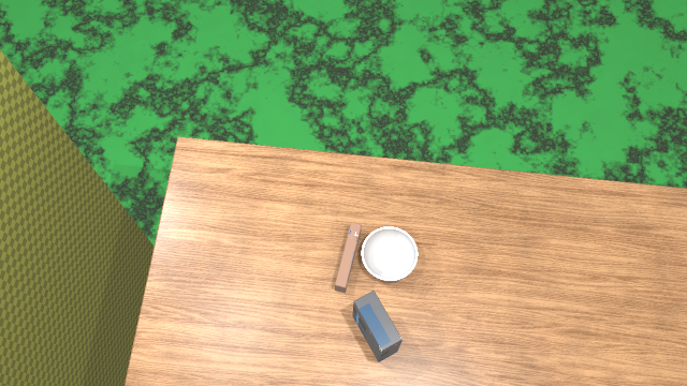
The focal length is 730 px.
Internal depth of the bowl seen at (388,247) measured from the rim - 2.7 cm
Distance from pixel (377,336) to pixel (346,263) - 14.3 cm
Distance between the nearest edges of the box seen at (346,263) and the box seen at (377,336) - 3.6 cm
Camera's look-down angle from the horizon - 68 degrees
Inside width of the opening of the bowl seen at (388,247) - 7.8 cm
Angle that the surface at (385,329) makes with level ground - 0 degrees
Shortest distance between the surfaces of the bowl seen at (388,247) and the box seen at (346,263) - 0.9 cm
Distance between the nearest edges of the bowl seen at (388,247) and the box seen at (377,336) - 3.6 cm
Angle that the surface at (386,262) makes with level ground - 0 degrees
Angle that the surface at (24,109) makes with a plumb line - 0 degrees
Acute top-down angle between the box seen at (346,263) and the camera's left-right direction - 76 degrees
